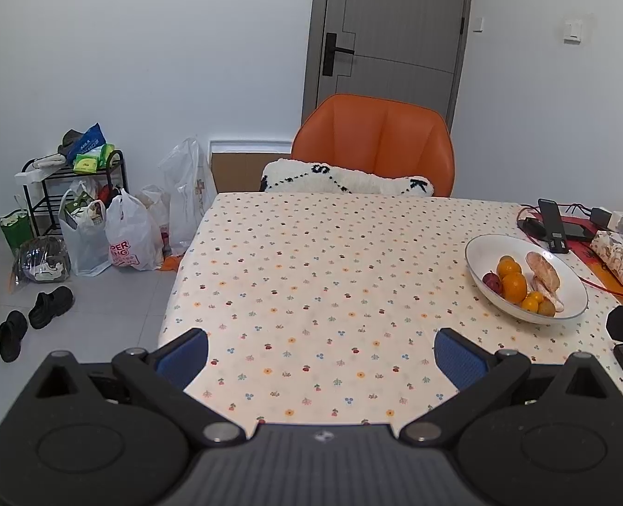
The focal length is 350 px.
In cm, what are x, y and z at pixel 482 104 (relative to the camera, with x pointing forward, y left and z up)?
(151.7, -88.7, 77.5)

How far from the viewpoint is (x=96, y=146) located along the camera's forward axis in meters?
1.565

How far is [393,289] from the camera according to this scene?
435 mm

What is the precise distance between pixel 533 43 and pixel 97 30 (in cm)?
213.2

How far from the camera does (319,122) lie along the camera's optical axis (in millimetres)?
973

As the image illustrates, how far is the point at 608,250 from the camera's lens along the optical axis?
515mm

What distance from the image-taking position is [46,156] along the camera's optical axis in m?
1.502

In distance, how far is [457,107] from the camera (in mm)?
1753

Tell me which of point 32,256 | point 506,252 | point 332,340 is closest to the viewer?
point 332,340

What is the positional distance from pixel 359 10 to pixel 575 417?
1.906 meters

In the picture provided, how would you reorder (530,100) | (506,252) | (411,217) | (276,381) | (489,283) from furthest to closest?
(530,100) → (411,217) → (506,252) → (489,283) → (276,381)

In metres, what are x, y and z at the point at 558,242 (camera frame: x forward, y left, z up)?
(0.562, -0.494, 0.020)

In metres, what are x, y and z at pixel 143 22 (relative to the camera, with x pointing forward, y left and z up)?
(1.318, 0.874, 1.174)

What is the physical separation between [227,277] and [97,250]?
1.416 m

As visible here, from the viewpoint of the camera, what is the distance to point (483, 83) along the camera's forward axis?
1.488m

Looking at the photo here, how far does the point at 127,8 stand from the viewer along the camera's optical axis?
4.111ft

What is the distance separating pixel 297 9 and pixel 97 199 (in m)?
1.367

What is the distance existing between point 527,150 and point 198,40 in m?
1.654

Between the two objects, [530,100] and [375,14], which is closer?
[530,100]

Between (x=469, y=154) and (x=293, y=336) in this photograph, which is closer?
(x=293, y=336)

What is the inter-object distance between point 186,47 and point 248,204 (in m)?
1.373

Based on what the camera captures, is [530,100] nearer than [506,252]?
No

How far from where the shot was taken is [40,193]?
1.608 metres
